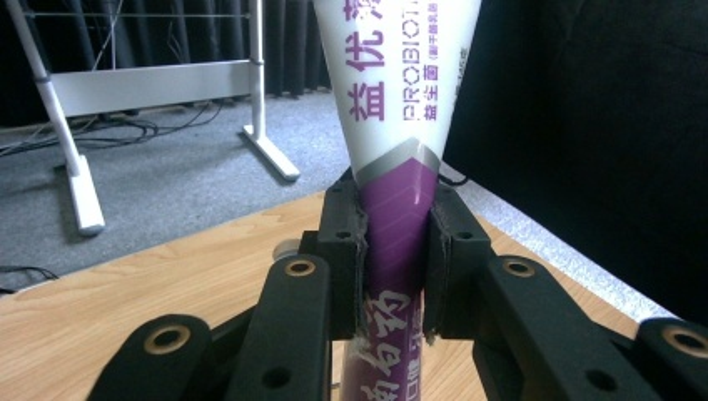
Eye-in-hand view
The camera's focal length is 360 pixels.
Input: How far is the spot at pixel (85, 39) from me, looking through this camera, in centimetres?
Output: 142.9
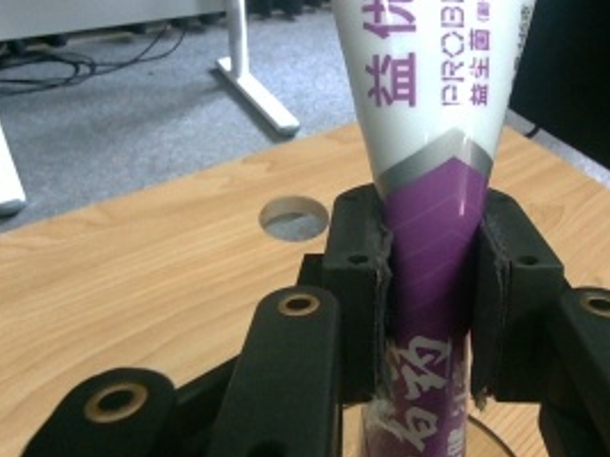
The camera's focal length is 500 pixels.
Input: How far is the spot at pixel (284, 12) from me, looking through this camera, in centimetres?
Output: 221.7
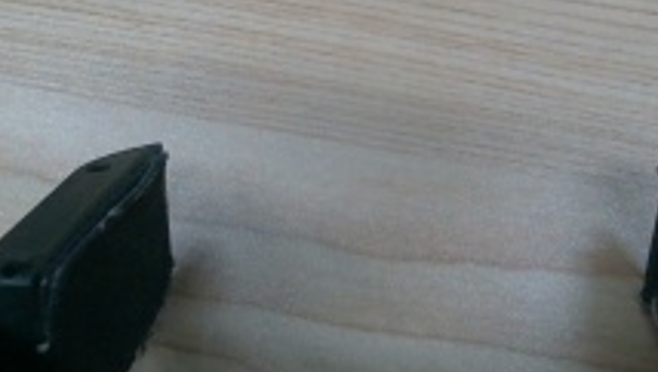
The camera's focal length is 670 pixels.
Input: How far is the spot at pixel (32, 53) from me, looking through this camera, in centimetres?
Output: 12.5
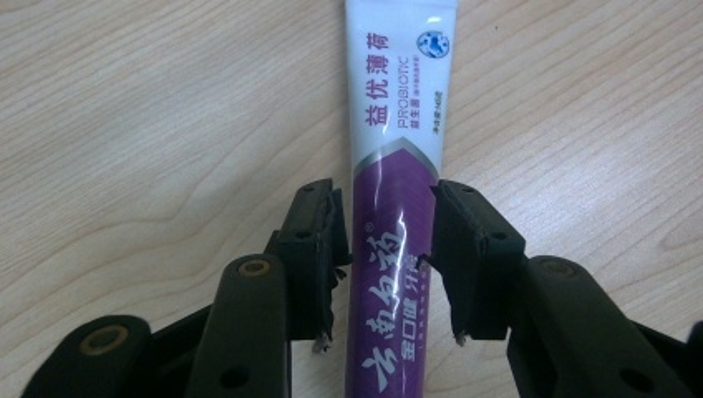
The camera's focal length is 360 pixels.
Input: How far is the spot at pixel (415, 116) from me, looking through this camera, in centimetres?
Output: 13.3
